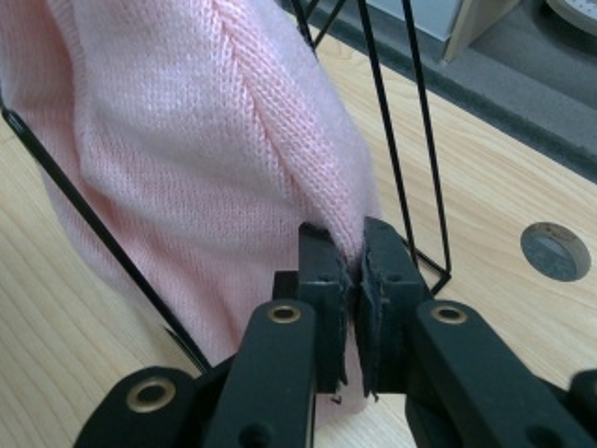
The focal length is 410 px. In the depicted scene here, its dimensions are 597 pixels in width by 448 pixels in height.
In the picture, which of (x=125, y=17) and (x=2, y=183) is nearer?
(x=125, y=17)

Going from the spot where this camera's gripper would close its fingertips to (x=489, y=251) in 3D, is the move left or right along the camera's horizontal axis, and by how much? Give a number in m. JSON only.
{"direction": "right", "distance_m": 0.126}

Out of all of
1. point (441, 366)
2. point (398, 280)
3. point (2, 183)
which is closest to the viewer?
point (441, 366)

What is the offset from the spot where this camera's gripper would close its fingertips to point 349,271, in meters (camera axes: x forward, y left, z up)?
(-0.014, -0.001, -0.003)

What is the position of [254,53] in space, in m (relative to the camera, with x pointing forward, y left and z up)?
(0.087, 0.009, 0.037)

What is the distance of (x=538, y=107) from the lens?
1.235 metres

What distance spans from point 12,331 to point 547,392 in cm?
29.1

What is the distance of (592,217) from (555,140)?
3.362ft

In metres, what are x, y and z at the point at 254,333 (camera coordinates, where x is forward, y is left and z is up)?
(0.067, 0.007, -0.018)

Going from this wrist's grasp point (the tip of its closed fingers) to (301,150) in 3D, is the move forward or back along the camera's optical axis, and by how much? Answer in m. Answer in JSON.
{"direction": "back", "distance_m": 0.021}

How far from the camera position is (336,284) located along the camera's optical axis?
81 millimetres

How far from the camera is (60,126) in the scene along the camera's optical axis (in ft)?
0.436

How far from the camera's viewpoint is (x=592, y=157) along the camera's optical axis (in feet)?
3.681

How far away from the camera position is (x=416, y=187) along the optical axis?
1.045 ft

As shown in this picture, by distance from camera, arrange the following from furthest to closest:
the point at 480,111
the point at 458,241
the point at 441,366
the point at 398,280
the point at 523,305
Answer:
the point at 480,111 > the point at 458,241 > the point at 523,305 > the point at 398,280 > the point at 441,366

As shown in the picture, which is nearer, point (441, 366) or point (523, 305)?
point (441, 366)

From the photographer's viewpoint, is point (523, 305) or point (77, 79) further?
point (523, 305)

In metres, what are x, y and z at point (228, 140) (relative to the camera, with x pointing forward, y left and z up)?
(0.094, 0.016, 0.019)

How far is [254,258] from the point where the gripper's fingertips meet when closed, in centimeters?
3.4

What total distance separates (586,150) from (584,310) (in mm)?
1114

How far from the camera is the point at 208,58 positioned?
0.289 ft

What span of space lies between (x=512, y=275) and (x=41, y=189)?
0.351m

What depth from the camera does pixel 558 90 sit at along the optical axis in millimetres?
1280

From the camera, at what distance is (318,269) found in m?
0.086

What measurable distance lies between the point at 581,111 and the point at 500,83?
0.253 m

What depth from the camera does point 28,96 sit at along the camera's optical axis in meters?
0.116
